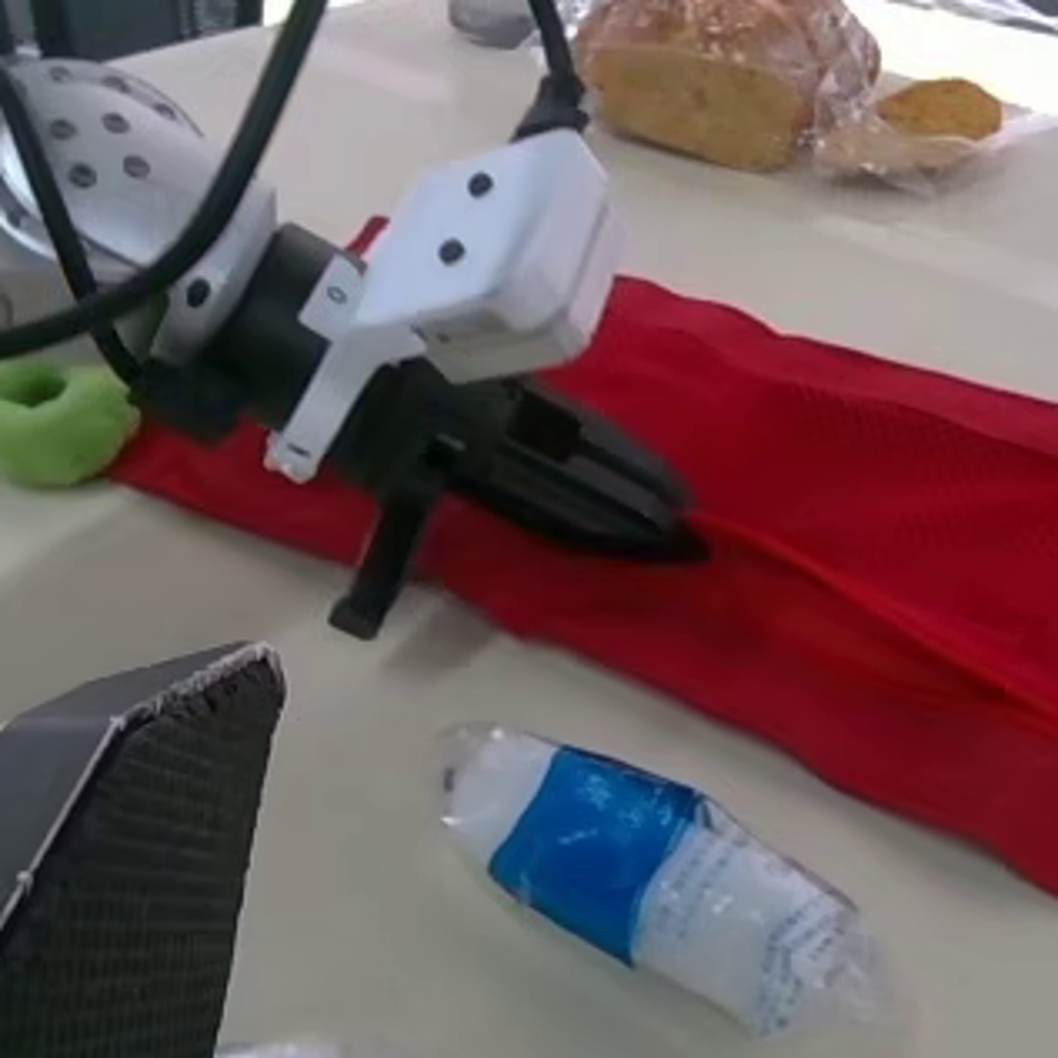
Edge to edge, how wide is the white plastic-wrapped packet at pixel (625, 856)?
3.6 cm

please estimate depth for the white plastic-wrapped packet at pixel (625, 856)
25.9 cm

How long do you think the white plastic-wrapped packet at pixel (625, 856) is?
10.5 cm

